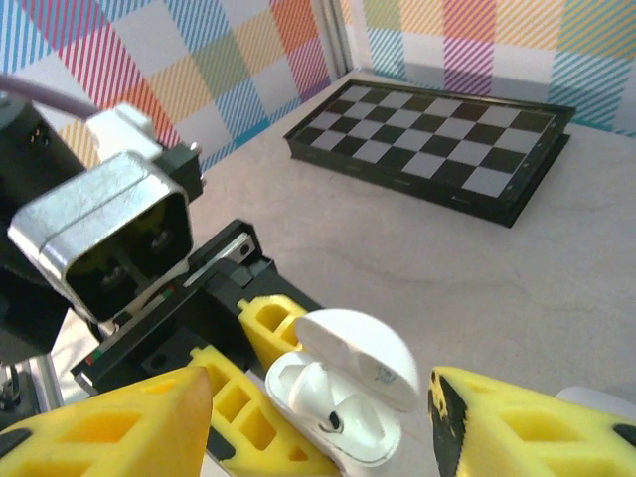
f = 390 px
Q1. Determine whether the gripper is lined up with the earbud to a tolerance of 50 mm.
A1. yes

Q2. Determine whether the gripper is lined up with the lid to a tolerance of 29 mm.
A2. yes

